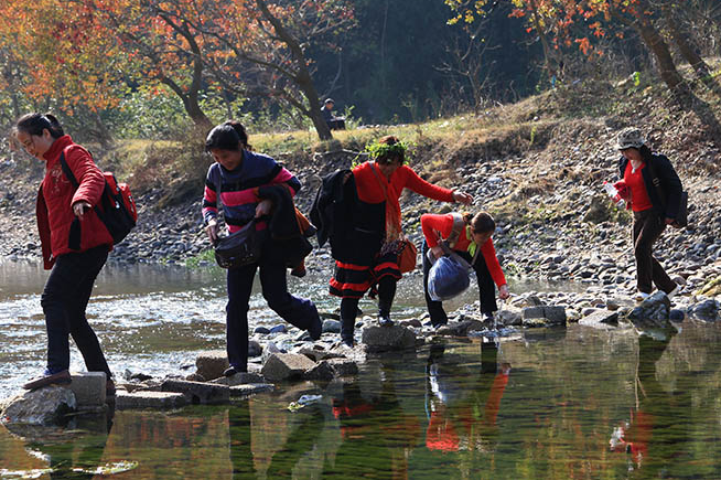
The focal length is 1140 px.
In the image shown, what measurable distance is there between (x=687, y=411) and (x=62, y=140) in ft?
13.9

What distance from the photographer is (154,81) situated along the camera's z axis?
98.1 ft

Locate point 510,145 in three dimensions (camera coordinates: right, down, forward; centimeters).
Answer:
(299, -189, 2260)

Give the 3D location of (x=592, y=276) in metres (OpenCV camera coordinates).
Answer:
(3.23, 0.51, 15.76)

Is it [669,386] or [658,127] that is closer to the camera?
[669,386]

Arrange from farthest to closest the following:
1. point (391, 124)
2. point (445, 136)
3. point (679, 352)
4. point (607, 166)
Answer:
point (391, 124)
point (445, 136)
point (607, 166)
point (679, 352)

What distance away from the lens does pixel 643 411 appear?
640 cm

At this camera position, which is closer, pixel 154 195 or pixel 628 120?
pixel 628 120

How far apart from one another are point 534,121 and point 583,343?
46.2 feet

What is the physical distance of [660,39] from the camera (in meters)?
20.9

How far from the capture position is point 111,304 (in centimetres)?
1497

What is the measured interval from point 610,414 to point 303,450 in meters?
1.76

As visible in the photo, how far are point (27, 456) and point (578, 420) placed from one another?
290cm

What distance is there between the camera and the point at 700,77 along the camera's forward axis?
2070 centimetres

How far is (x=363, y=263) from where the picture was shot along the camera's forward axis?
940cm

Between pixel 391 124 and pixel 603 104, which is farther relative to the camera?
pixel 391 124

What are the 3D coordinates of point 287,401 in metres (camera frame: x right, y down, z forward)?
(-0.48, 1.05, 7.51)

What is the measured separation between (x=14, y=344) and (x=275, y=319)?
285 cm

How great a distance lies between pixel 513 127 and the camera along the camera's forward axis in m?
23.0

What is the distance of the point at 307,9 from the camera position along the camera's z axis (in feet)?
126

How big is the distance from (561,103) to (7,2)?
51.2 feet

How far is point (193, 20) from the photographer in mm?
27332

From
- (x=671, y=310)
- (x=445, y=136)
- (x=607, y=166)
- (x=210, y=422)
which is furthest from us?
(x=445, y=136)
